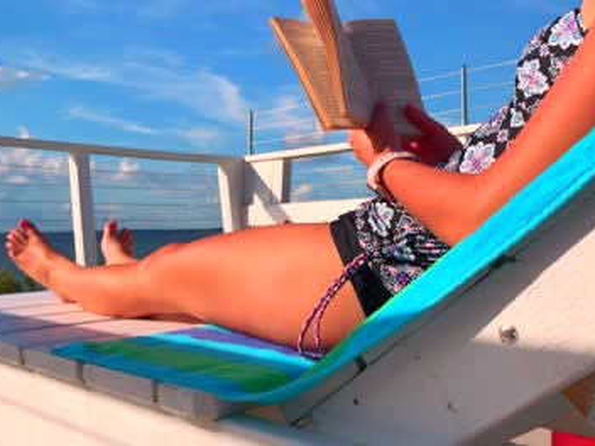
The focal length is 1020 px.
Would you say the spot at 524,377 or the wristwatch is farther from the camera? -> wristwatch
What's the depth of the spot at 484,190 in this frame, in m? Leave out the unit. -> 1.28
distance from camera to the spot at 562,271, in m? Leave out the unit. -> 1.15
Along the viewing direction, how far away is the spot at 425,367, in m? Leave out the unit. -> 1.23
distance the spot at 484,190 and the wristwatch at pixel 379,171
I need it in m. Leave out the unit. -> 0.16
